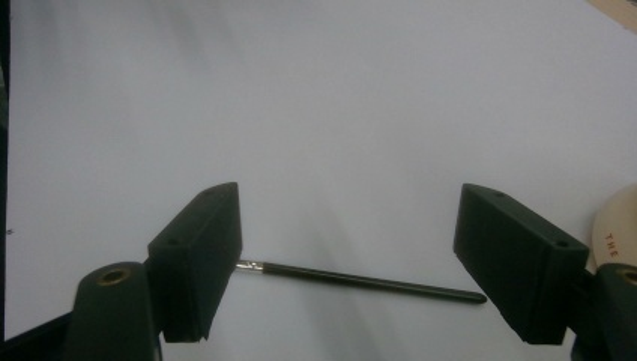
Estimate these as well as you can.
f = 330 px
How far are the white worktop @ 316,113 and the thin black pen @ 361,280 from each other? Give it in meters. 0.119 m
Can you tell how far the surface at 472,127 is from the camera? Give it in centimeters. 23.4 cm
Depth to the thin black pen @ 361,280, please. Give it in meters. 0.171 m
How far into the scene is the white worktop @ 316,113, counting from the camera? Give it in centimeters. 23.2 cm
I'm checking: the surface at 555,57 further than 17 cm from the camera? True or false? True
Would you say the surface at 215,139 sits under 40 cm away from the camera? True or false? True
